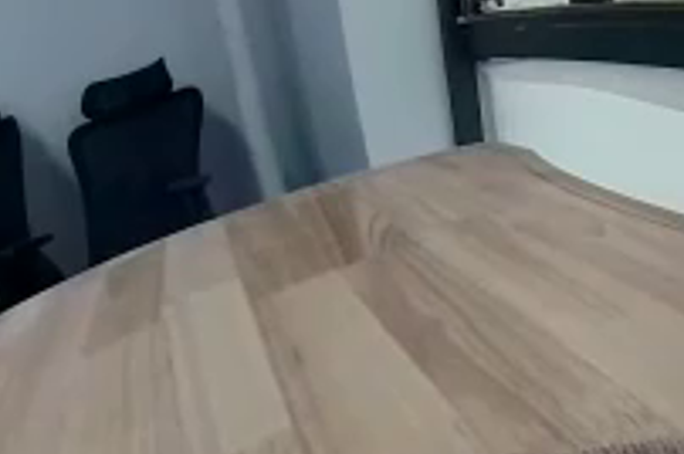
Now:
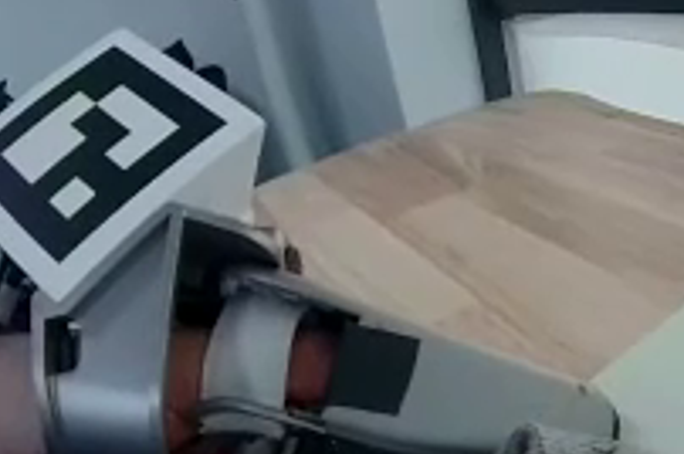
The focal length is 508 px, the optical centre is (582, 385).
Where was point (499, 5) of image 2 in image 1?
[473, 46]
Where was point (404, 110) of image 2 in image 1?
[368, 153]
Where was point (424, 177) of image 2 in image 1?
[319, 244]
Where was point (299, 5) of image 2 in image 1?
[282, 32]
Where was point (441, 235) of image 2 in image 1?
[297, 326]
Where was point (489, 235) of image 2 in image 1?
[343, 332]
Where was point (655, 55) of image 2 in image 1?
[620, 110]
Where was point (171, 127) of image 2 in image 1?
moved
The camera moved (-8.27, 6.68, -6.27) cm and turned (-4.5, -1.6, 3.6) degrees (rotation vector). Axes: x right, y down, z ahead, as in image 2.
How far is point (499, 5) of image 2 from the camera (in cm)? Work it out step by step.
Match in image 1: (473, 46)
Lens distortion: too large to triangulate
Depth ≈ 112.2 cm
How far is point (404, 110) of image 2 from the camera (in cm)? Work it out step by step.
Match in image 1: (368, 153)
Lens distortion: too large to triangulate
Depth ≈ 119.5 cm
